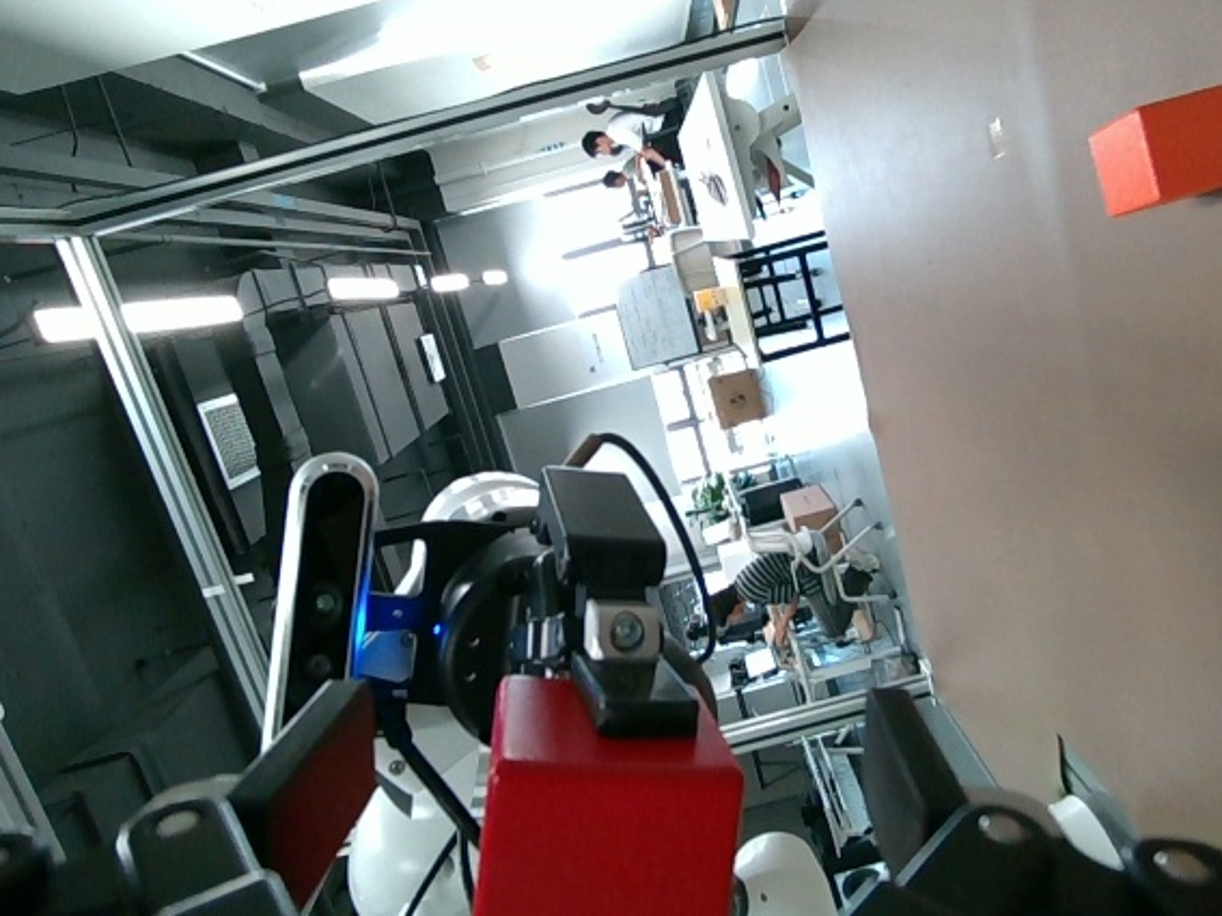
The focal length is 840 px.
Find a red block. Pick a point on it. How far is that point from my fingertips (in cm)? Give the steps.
Where the fingertips would meet: at (627, 706), depth ≈ 16.4 cm
Red block: at (1173, 149), depth ≈ 42.3 cm
Forward = object depth - fingertip depth = 42.3 - 16.4 = 25.9 cm
Right of the fingertips ≈ 26.2 cm
Down from the fingertips ≈ -18.9 cm
Total distance = sqrt(forward^2 + right^2 + down^2) = sqrt(25.9^2 + 26.2^2 + (-18.9)^2) = 41.4 cm
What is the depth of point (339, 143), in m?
1.34
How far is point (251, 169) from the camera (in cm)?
134.7
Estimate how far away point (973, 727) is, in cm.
130.0
